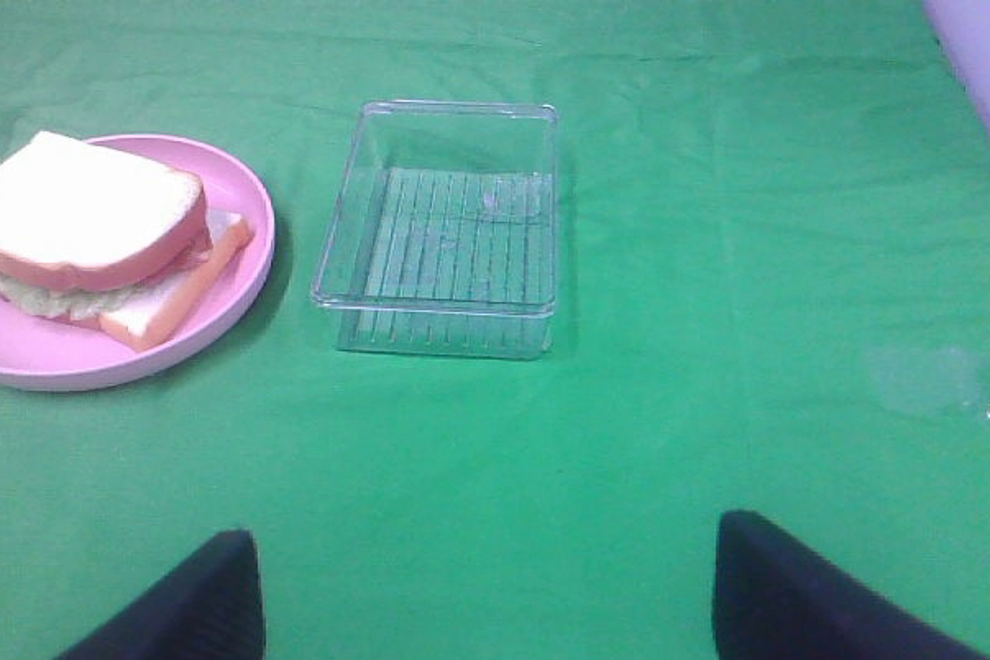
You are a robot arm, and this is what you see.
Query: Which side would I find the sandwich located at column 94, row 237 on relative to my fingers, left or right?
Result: left
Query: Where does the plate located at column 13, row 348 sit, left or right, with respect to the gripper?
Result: left
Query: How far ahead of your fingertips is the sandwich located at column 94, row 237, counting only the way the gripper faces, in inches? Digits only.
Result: 14.0
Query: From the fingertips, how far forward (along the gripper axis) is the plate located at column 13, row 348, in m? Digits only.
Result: 0.338
